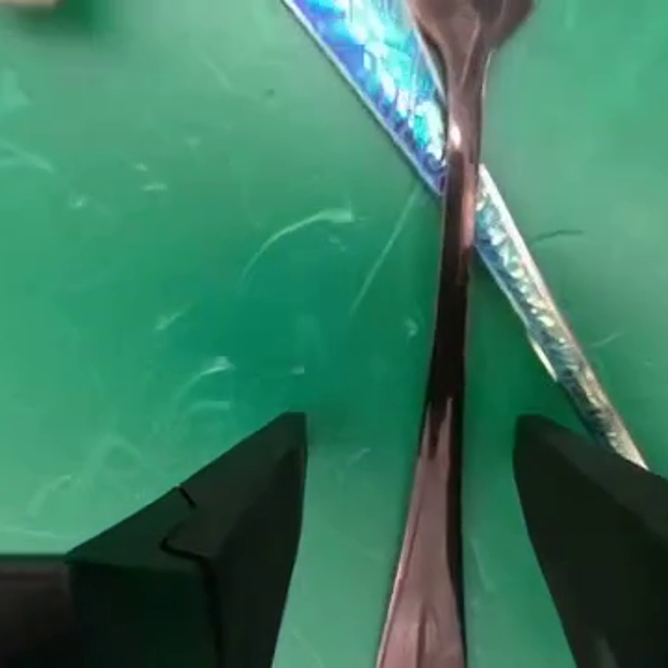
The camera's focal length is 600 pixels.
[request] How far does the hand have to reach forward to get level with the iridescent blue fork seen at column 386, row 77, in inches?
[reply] 0.6 in
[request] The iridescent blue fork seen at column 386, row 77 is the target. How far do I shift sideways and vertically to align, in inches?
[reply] 0.2 in left, 2.4 in up
